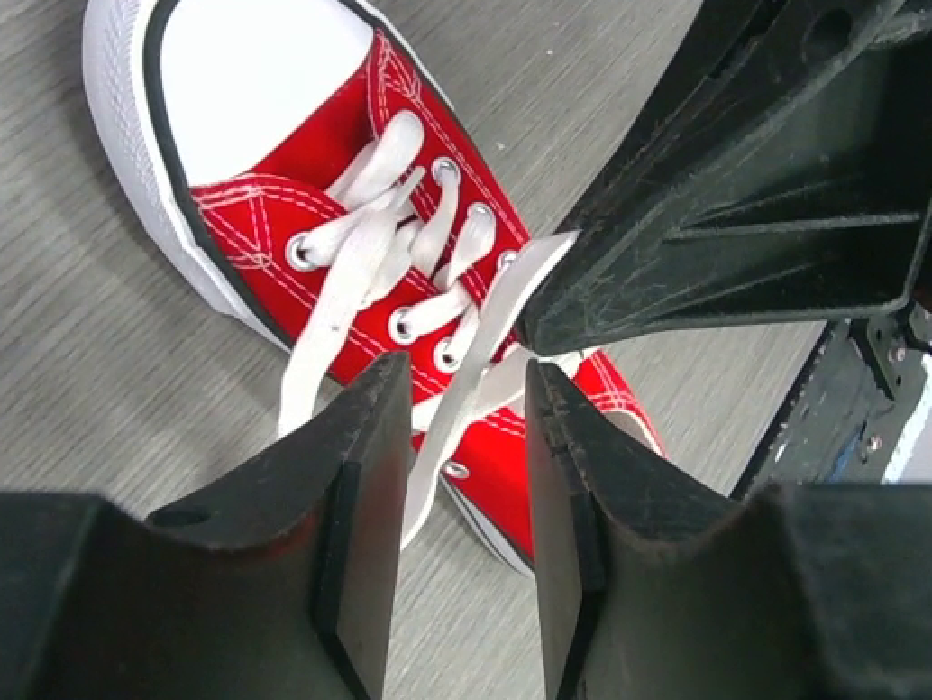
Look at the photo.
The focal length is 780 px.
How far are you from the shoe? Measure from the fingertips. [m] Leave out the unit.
0.064
